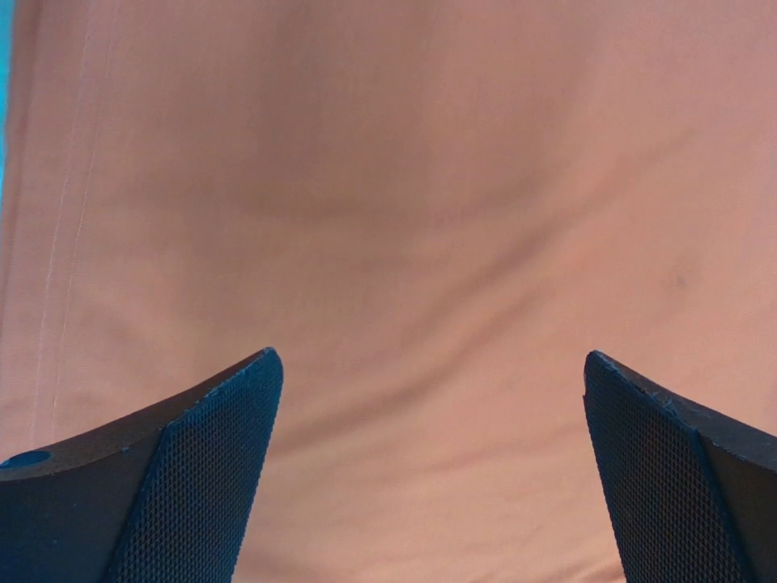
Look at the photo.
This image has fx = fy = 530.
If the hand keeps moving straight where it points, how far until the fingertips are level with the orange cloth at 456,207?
0.085 meters.

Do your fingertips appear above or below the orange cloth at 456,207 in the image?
Below.

